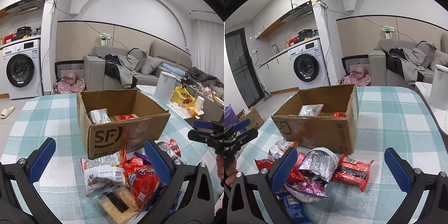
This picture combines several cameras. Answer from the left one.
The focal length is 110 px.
**Range to the red bag near (144, 181)? Say it as you would aloud.**
Fourteen centimetres.

**Estimate depth: the open cardboard box near (125, 134). Say it as you would aloud.**
Twenty centimetres.

**Ranking the silver snack bag near (98, 117) and the sofa near (95, 73) by distance from the camera, which comes out farther?**
The sofa.

**which is deeper the white noodle bag near (103, 170) or the teal checked cloth near (47, 120)**
The teal checked cloth.

**For this image, is the washing machine near (22, 70) less than 200 centimetres away from the camera?**
Yes.

**Next, the distance between the washing machine near (22, 70) and the sofa near (95, 73). Say it as you would aloud.**
One hundred five centimetres.

